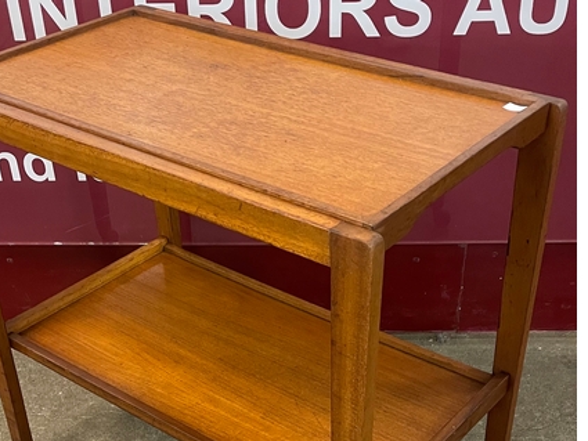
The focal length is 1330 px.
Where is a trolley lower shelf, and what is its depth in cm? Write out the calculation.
Location: (249, 373)
Endpoints: (13, 320), (457, 440)
Size in the image = sqrt((457 - 13)^2 + (440 - 320)^2) = 460 px
Actual size ≈ 66.5 cm
Depth = focal length * actual size / size in the image = 1330 * 66.5 / 460 = 192.3 cm
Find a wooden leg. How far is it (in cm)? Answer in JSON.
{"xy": [352, 415], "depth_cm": 152.9}
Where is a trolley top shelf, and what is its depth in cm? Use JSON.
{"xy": [262, 111], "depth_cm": 168.0}
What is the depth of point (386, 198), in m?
1.472
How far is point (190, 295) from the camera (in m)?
2.116
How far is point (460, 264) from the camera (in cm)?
231.4
